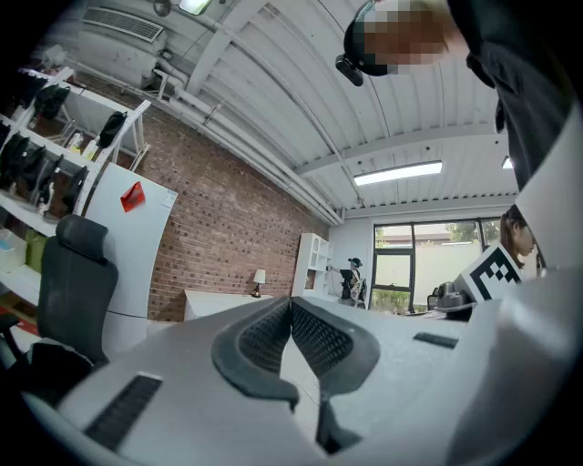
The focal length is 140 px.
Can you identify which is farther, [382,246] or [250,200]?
[382,246]

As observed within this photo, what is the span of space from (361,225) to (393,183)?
1347 millimetres

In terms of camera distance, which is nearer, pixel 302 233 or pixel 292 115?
pixel 292 115

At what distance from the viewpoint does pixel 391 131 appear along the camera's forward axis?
126.0 centimetres

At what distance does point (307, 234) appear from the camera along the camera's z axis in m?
2.547

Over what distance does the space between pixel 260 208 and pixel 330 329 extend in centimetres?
201.3

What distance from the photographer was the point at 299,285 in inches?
90.14

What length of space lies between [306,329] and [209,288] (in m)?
1.696

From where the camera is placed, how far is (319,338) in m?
0.074

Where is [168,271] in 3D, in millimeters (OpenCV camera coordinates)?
(-1207, 407, 1060)

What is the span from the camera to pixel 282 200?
7.769 feet

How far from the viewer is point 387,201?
2741 millimetres

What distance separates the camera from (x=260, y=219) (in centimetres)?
199.2

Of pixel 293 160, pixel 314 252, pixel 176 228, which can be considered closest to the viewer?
pixel 176 228

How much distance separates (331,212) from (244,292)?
223.7 centimetres

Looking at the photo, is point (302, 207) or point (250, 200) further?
point (302, 207)

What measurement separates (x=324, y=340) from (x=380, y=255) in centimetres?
365.9

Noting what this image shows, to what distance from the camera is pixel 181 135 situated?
1.113 meters

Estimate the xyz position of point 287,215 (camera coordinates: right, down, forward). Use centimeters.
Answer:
(-6.9, -27.9, 244.3)

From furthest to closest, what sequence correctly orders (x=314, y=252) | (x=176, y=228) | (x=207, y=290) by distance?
(x=314, y=252)
(x=207, y=290)
(x=176, y=228)

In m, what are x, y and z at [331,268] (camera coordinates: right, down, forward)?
(0.898, 0.843, 2.959)

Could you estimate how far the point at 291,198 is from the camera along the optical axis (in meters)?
2.539

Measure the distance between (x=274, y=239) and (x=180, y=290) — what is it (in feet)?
4.773
